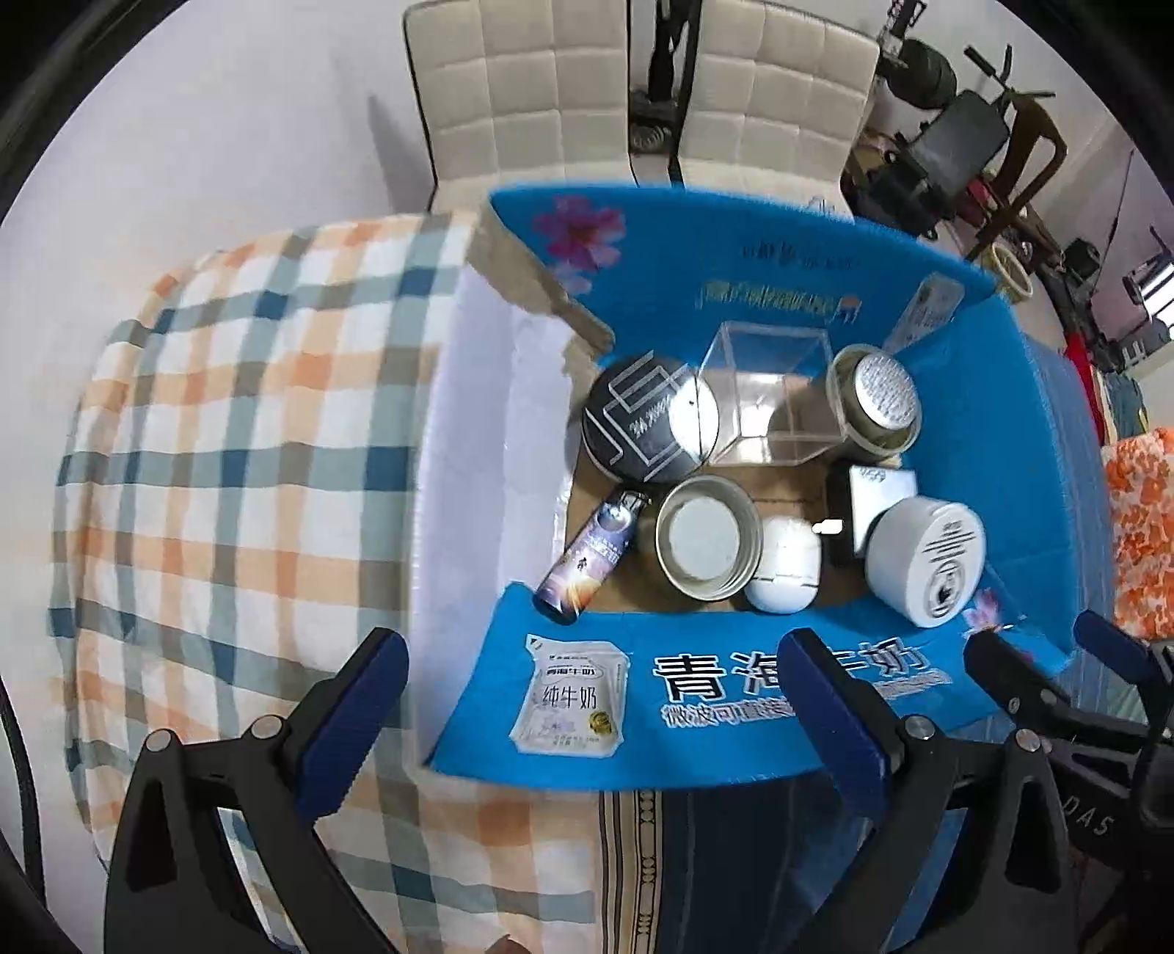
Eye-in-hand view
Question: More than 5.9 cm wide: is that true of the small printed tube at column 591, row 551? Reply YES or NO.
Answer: NO

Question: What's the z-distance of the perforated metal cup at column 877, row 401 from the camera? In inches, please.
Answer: About 8.8 in

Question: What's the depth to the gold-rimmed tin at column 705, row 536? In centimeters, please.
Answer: About 23.7 cm

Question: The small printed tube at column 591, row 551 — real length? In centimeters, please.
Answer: About 8.6 cm

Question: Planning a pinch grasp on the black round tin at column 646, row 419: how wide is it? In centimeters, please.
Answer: About 7.8 cm

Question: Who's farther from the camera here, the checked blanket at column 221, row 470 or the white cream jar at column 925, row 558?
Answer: The checked blanket

